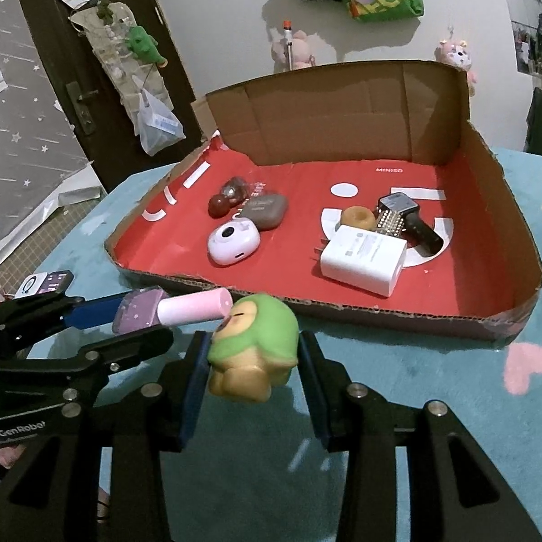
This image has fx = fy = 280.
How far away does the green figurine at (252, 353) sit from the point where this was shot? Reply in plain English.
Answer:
Somewhere near 3.9 in.
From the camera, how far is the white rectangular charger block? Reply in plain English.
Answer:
7.4 in or so.
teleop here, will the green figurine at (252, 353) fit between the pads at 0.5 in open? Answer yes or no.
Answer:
No
